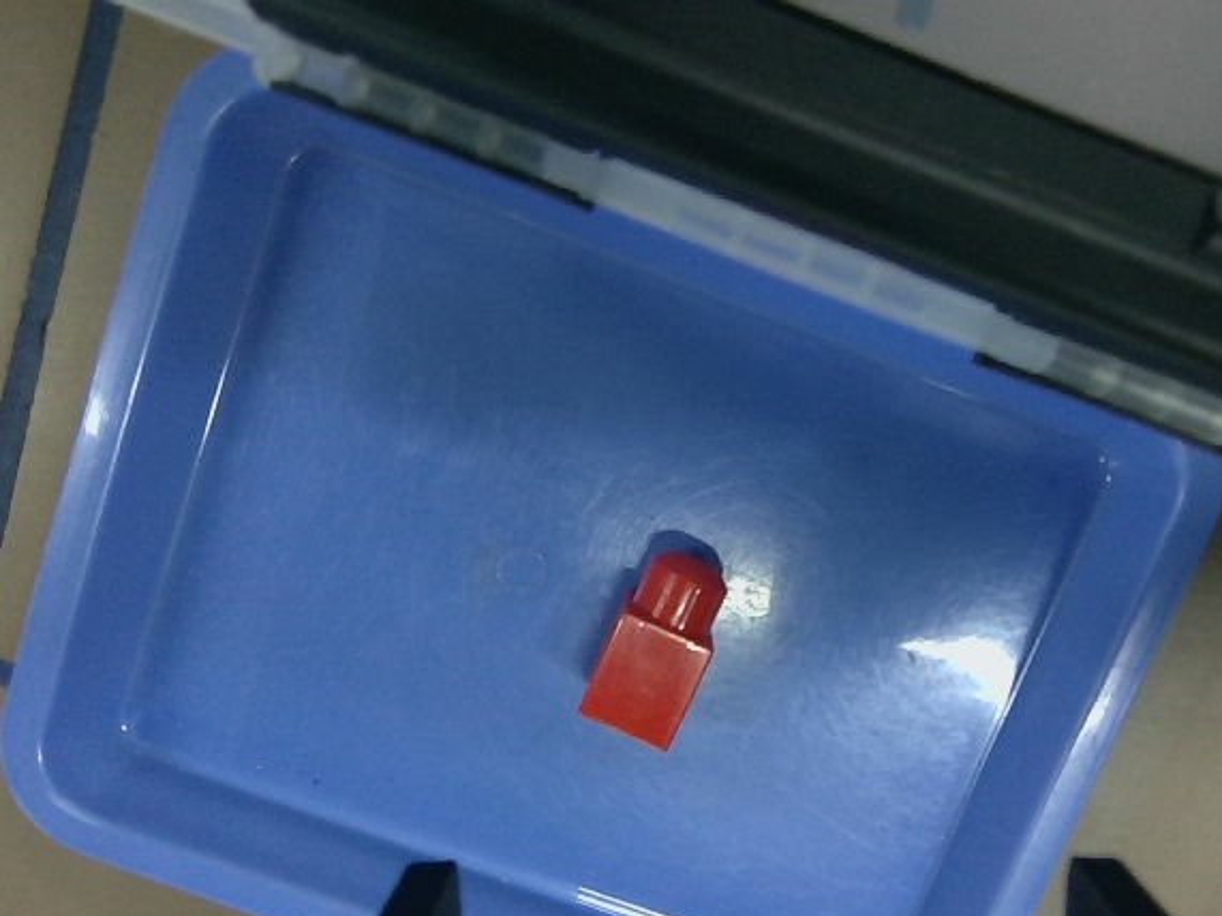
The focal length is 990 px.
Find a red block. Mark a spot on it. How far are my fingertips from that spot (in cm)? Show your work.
Where the fingertips would meet: pixel (766, 873), depth ~ 16.0 cm
Red block: pixel (645, 683), depth ~ 31.3 cm
Ahead = object depth - fingertip depth = 31.3 - 16.0 = 15.3 cm
Right of the fingertips ~ -2.7 cm
Down from the fingertips ~ -0.4 cm
Total distance = sqrt(ahead**2 + right**2 + down**2) = sqrt(15.3**2 + (-2.7)**2 + (-0.4)**2) = 15.5 cm
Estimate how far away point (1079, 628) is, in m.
0.33
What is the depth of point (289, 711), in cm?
34.1
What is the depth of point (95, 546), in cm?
30.7
